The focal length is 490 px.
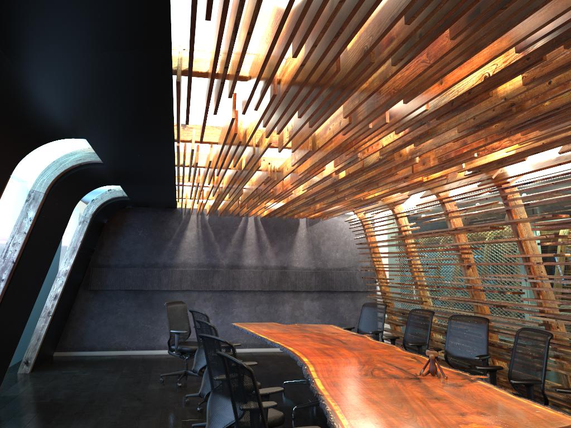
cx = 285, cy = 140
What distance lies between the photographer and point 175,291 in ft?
35.0

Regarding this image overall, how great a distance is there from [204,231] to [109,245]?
81.6 inches

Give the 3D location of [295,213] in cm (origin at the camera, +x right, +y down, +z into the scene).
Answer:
(21, 155, 1035)

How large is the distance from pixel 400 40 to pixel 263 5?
124 centimetres

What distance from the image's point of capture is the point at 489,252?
7.92 meters

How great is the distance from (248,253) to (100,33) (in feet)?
29.8

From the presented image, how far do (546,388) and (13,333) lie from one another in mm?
6721

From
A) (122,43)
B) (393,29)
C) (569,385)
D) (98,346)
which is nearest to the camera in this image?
(393,29)

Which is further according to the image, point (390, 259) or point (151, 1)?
point (390, 259)

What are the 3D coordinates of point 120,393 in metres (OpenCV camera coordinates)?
(-2.39, 3.67, 7.09)

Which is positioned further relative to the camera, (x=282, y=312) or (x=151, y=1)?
(x=282, y=312)

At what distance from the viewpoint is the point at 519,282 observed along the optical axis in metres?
7.18

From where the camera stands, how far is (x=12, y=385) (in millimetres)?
7476

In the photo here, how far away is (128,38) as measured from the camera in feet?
9.02

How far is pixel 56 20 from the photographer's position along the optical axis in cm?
257

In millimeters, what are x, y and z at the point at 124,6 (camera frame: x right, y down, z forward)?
(-799, -663, 2422)

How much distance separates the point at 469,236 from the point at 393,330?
8.44 feet

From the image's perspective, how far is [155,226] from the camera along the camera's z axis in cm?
1091

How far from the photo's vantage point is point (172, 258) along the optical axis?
35.5ft

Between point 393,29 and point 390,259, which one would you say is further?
point 390,259

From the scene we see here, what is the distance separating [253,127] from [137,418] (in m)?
4.26

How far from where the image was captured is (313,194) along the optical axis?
25.0 ft

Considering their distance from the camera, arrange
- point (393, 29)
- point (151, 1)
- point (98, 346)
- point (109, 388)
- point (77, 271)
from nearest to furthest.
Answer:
point (151, 1)
point (393, 29)
point (109, 388)
point (77, 271)
point (98, 346)
